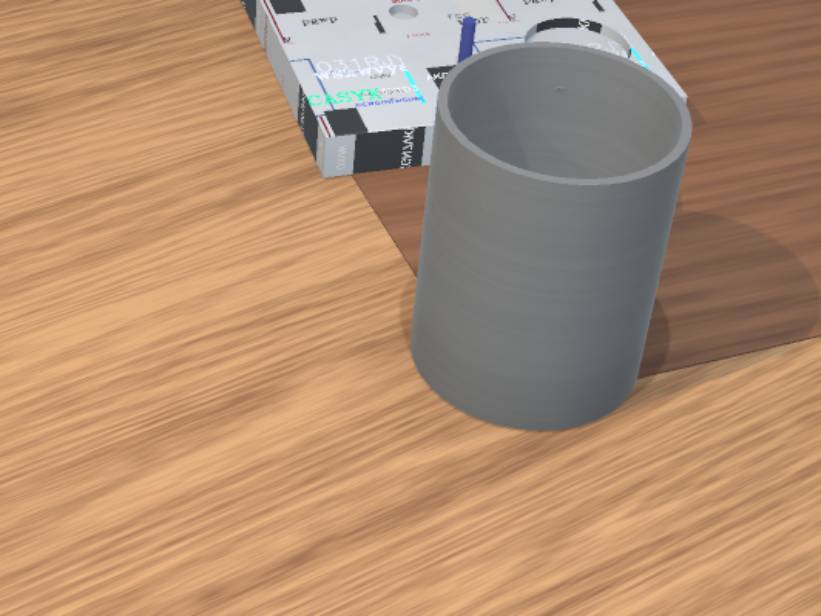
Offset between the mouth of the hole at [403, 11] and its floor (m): 0.004 metres
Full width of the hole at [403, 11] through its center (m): 0.012 metres
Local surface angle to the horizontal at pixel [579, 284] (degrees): 90°
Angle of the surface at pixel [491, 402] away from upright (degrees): 0°
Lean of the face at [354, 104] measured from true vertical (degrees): 90°
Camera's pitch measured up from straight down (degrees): 50°
